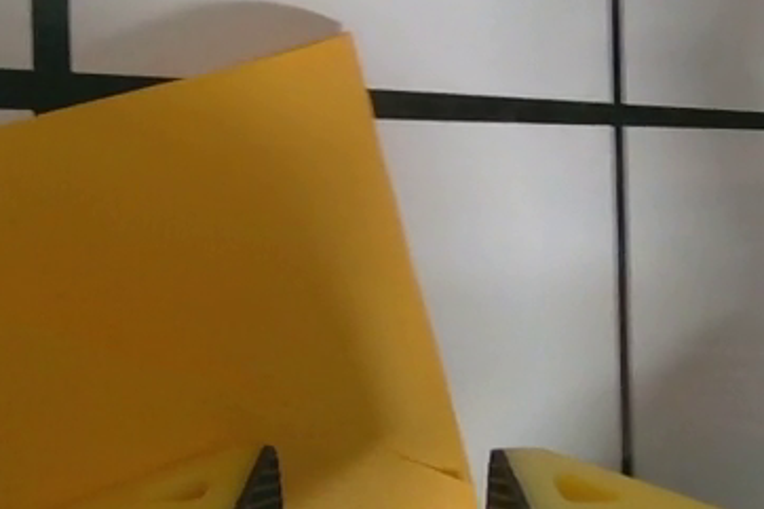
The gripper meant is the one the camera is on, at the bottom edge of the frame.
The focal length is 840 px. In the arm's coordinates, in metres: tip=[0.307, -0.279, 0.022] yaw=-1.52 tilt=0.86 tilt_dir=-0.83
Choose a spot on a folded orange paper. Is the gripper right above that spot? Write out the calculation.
Folded orange paper: pixel (104, 281)
Where the gripper would land: (341, 469)
Offset right in the picture ~ -0.031 m
Offset up in the picture ~ 0.024 m
Picture right, in the arm's axes = (cos(yaw), sin(yaw)) = (cos(-1.52), sin(-1.52)) = (0.051, -0.999)
Picture up, in the arm's axes = (-sin(yaw), cos(yaw)) = (0.999, 0.051)
Move = offset right * picture right + offset up * picture up = -0.031 * (0.051, -0.999) + 0.024 * (0.999, 0.051) = (0.022, 0.032) m
New position = tip + move = (0.307, -0.279) + (0.022, 0.032) = (0.329, -0.247) m
Distance to move = sqrt(0.022**2 + 0.032**2) = 0.039 m
Lined up (within 0.02 m)? 0.039 >= 0.02, so no
